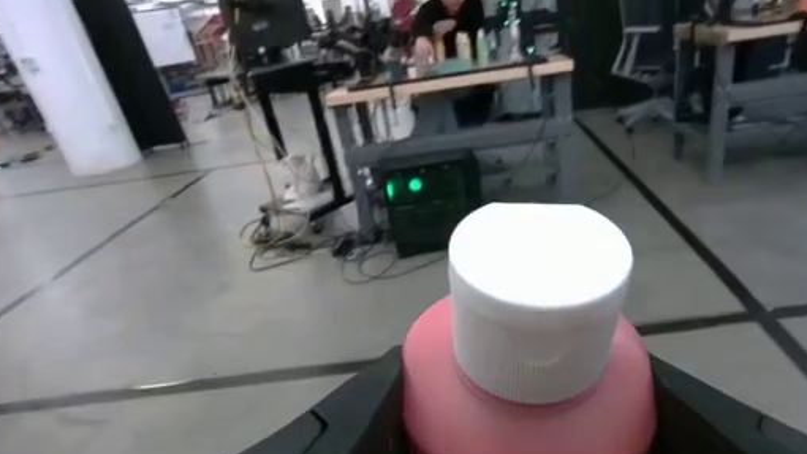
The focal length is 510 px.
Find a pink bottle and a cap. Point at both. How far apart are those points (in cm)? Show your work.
Pink bottle: pixel (530, 415), depth: about 8.2 cm
Cap: pixel (538, 255), depth: about 7.6 cm
Gap in the image plane: about 2.5 cm
Depth gap = 8.2 - 7.6 = 0.6 cm
Distance = sqrt(gap in the image plane^2 + depth gap^2) = sqrt(2.5^2 + 0.6^2) = 2.6 cm
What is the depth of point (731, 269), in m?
2.26
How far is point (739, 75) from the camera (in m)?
2.96
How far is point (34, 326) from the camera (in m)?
2.65
